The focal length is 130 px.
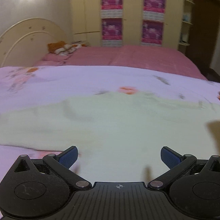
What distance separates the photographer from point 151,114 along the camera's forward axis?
0.861 feet

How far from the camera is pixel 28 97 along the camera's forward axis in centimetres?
34.2

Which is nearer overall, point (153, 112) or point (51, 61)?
point (153, 112)

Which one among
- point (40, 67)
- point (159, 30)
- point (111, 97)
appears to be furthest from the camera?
point (159, 30)

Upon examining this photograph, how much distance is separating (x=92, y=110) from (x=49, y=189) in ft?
0.787

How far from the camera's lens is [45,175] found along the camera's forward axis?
6.2 centimetres

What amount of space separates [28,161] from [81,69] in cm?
42.3

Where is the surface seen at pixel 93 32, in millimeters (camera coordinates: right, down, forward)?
(-342, -1526, 2143)

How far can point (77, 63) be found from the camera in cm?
133.1

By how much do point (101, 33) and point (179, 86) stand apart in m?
2.306

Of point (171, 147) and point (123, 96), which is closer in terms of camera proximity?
point (171, 147)

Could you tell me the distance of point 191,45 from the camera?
225.1cm

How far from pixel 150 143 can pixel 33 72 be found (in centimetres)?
52.6

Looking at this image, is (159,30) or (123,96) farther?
(159,30)

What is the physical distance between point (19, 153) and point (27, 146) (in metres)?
0.025

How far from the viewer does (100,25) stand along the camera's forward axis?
2.034 m

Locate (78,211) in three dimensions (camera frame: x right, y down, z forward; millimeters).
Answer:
(-14, 42, 40)

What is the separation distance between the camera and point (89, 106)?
297 mm

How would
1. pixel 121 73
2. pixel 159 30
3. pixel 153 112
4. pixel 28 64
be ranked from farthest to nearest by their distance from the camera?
pixel 159 30, pixel 28 64, pixel 121 73, pixel 153 112

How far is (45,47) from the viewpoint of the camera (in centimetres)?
145.7

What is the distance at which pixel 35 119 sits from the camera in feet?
0.901

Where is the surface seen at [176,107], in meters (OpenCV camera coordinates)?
(0.163, -0.008, 0.282)

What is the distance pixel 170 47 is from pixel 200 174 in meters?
2.639
